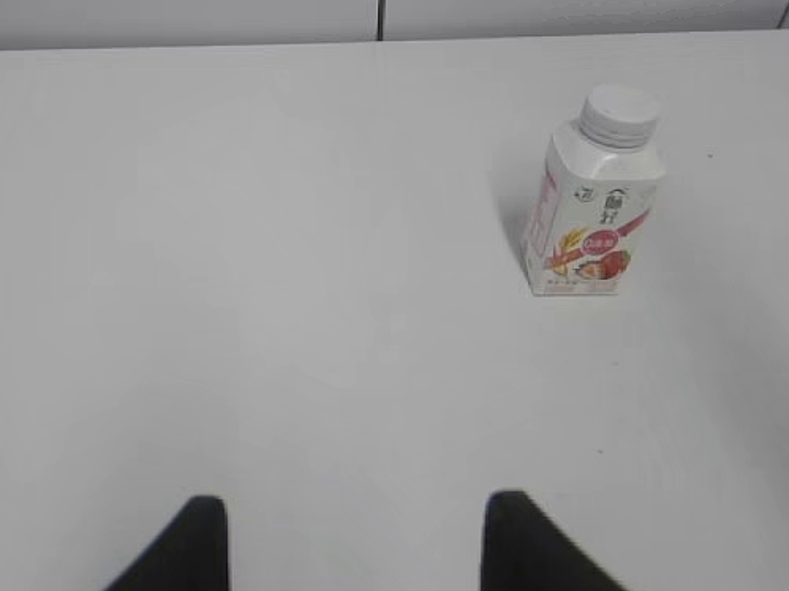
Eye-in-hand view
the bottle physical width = 0.059 metres
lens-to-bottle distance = 0.426 metres
